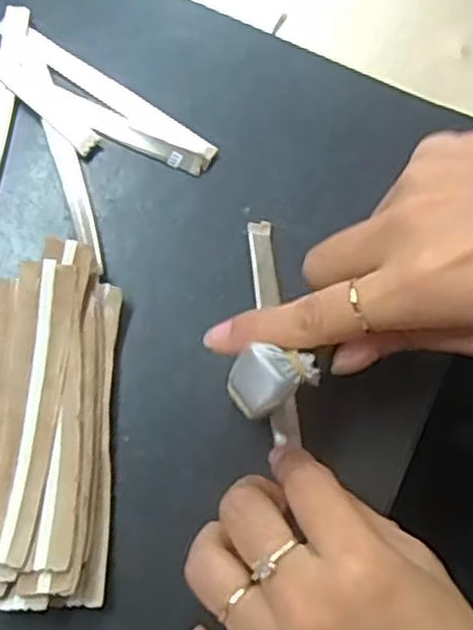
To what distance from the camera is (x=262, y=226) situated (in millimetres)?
330

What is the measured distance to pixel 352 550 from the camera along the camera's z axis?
0.789 feet

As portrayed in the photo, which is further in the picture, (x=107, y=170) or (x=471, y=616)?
(x=107, y=170)

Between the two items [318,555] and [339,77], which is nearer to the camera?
[318,555]

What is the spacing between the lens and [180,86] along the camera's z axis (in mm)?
350

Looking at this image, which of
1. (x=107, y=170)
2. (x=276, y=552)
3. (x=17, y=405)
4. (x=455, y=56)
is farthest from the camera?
(x=455, y=56)

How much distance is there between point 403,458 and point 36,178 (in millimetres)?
205

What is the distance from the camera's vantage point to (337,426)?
0.317m

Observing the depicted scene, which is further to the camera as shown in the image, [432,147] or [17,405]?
[17,405]

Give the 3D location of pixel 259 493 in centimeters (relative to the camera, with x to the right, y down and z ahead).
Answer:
(0.8, 6.3, 26.2)

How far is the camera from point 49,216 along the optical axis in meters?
0.333

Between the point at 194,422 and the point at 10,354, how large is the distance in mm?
83

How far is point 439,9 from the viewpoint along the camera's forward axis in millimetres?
399

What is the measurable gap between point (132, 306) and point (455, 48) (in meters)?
0.218

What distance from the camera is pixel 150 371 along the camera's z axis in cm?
31.7

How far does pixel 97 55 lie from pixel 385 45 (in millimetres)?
155

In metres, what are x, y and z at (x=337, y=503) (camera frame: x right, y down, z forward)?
(0.035, 0.065, 0.256)

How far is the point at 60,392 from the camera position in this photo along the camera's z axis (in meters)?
0.299

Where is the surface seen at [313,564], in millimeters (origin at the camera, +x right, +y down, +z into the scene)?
(25, 82, 245)

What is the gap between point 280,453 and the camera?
30.8cm

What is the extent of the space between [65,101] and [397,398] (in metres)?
0.202

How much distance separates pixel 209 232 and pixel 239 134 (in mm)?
51

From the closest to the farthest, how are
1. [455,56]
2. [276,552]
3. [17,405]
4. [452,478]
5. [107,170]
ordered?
1. [276,552]
2. [17,405]
3. [107,170]
4. [455,56]
5. [452,478]
